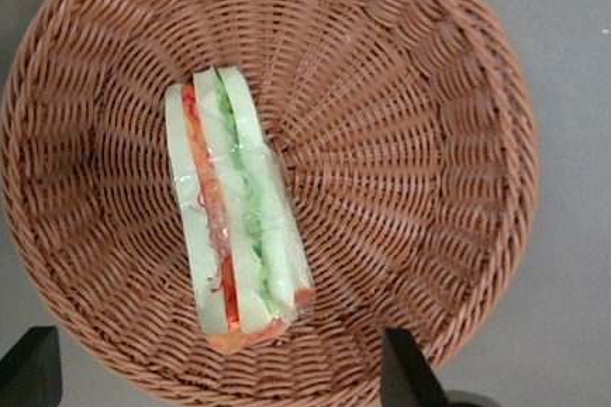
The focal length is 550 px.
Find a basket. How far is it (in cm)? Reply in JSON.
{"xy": [431, 97], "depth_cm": 31.6}
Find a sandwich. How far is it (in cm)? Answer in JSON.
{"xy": [234, 217], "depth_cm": 25.5}
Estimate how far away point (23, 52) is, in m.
0.297
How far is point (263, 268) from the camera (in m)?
0.242
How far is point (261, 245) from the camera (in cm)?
24.8
